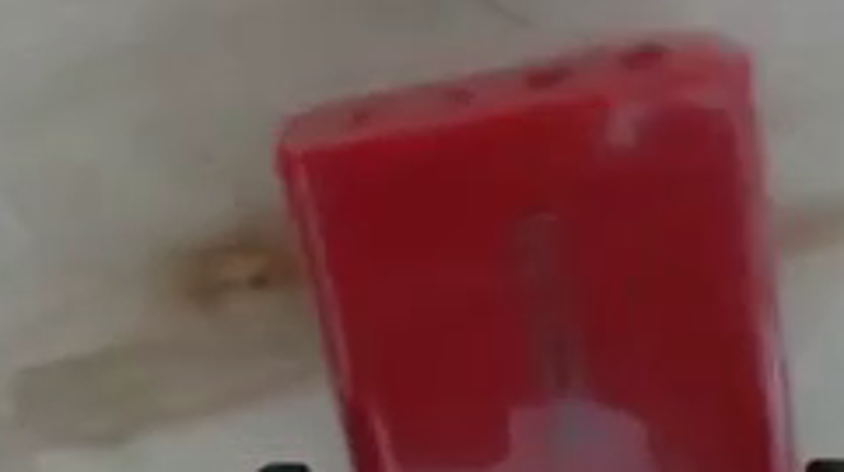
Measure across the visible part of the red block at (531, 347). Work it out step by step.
True size ~ 4.7 cm
Opposite edges: (336, 387), (772, 299)
Apparent size = sqrt((772 - 336)**2 + (387 - 299)**2) = 445 px
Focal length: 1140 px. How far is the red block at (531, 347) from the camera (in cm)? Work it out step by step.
Distance from the camera = focal length * true size / apparent size = 1140 * 4.7 / 445 = 12.0 cm
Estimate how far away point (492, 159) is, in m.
0.11
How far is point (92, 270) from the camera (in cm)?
13.8
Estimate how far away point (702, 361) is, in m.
0.12
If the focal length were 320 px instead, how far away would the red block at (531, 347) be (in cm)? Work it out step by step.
Distance from the camera = focal length * true size / apparent size = 320 * 4.7 / 445 = 3.4 cm
